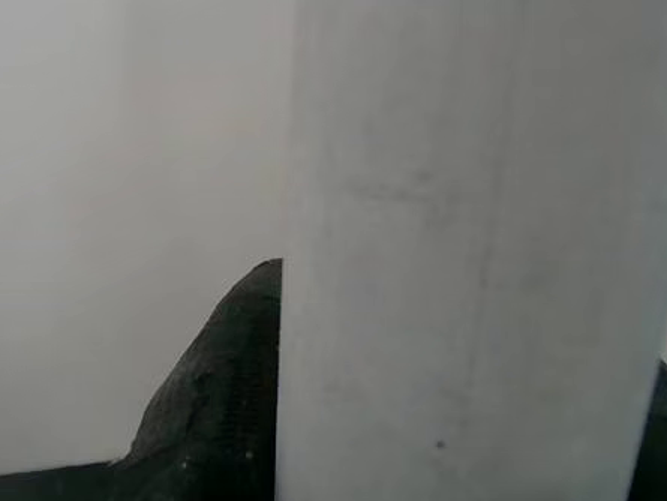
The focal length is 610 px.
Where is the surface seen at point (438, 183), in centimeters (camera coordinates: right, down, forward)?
(1.0, -0.6, 5.5)

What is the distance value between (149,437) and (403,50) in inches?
1.84

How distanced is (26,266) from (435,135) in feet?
1.50

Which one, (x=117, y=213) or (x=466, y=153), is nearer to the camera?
(x=466, y=153)

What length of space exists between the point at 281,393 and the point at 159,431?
13 millimetres

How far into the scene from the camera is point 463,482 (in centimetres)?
6.3

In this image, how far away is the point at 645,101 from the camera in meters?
0.05

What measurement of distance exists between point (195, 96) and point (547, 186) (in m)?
0.39

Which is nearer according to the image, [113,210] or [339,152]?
[339,152]

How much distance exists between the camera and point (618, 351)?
2.46 inches

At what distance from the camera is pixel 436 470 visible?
6.3cm

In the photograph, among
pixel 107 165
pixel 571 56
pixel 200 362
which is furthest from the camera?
pixel 107 165

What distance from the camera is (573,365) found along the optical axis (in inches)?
2.39

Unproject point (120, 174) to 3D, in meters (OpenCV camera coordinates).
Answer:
(-0.149, -0.053, 0.430)

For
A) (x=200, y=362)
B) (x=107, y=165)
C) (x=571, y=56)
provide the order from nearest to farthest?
1. (x=571, y=56)
2. (x=200, y=362)
3. (x=107, y=165)

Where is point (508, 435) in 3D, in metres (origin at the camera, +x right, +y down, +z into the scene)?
(0.018, 0.019, 0.062)

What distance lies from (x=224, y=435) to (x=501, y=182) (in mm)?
37

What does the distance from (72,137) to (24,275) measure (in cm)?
11.0

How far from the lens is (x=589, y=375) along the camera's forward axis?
62 millimetres

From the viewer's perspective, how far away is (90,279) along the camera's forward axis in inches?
17.90

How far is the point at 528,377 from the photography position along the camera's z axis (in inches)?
2.37

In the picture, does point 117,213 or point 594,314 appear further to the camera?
point 117,213

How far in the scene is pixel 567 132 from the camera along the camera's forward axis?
0.05m
